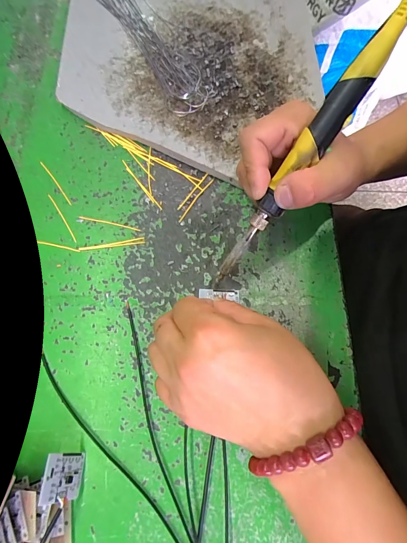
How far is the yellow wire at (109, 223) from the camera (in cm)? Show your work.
Opposite edges: (78, 217), (140, 230)
Real size: about 5.4 cm
Apparent size = sqrt((140 - 78)^2 + (230 - 217)^2) = 63 px
Focal length: about 300 px
Depth = focal length * real size / apparent size = 300 * 5.4 / 63 = 25.7 cm
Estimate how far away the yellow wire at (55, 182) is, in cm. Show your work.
Opposite edges: (40, 161), (71, 205)
Real size: about 4.7 cm
Apparent size = sqrt((71 - 40)^2 + (205 - 161)^2) = 54 px
Depth = focal length * real size / apparent size = 300 * 4.7 / 54 = 26.1 cm
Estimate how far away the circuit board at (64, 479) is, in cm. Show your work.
Opposite edges: (51, 453), (51, 505)
Real size: about 3.2 cm
Apparent size = 505 - 453 = 52 px
Depth = focal length * real size / apparent size = 300 * 3.2 / 52 = 18.5 cm
